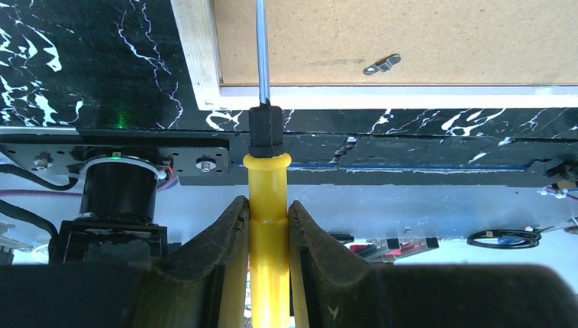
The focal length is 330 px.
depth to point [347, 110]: 10.4 inches.
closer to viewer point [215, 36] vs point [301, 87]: Point [215, 36].
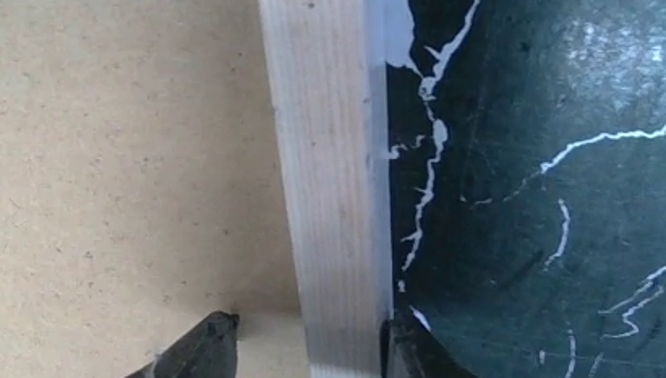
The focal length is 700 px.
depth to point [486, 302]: 5.9 inches.
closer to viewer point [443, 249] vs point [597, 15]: Point [597, 15].
